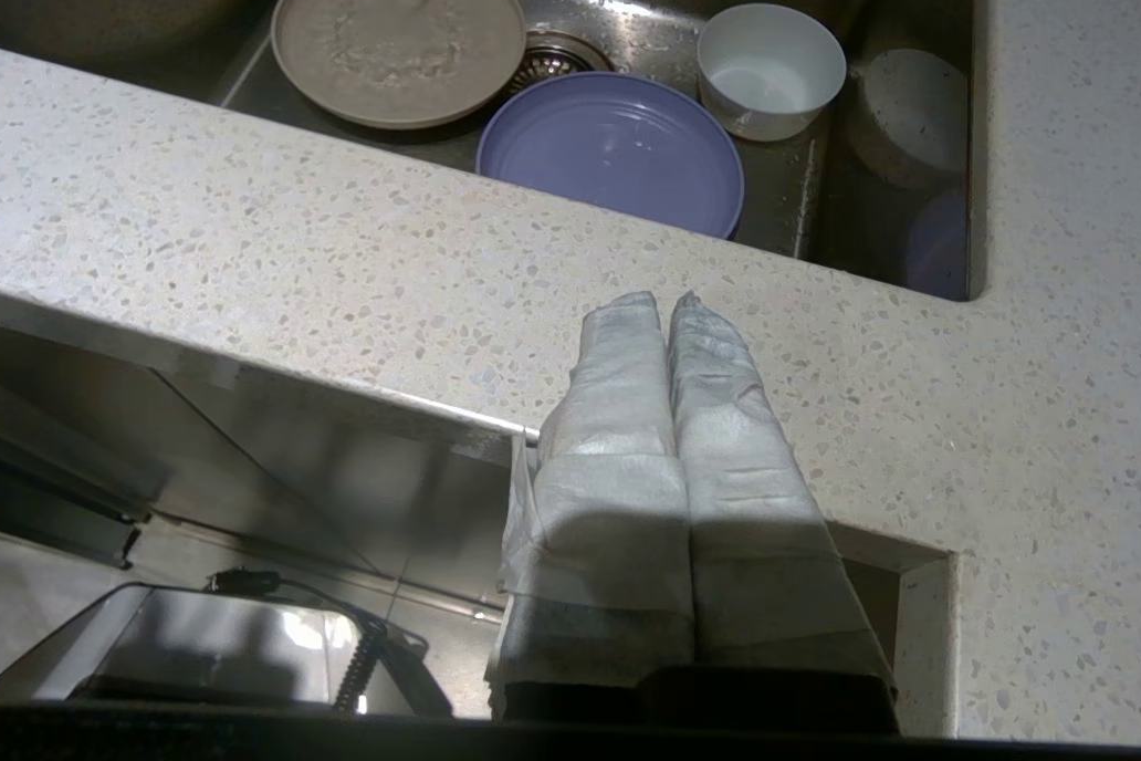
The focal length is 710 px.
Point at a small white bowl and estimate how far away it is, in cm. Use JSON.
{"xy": [773, 69], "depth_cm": 57.7}
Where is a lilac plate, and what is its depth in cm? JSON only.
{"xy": [611, 149], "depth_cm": 54.9}
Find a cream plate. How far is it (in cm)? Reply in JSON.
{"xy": [397, 41], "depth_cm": 57.1}
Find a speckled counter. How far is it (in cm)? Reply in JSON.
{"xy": [213, 241], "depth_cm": 25.3}
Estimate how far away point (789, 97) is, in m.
0.565
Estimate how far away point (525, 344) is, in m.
0.245
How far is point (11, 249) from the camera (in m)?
0.245
